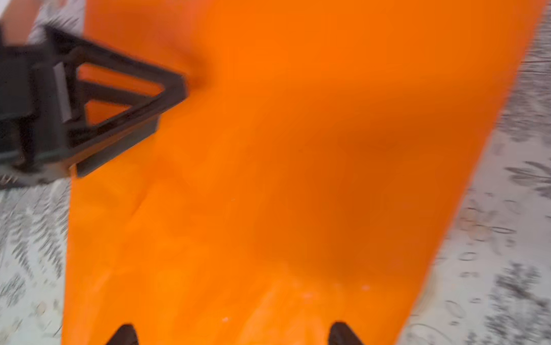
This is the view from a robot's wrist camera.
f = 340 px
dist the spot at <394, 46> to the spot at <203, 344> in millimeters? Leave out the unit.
201
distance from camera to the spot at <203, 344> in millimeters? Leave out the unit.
203
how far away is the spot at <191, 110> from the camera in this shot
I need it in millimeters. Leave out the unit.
229
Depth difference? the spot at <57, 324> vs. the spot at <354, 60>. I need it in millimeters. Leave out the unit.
38
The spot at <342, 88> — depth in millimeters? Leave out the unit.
219
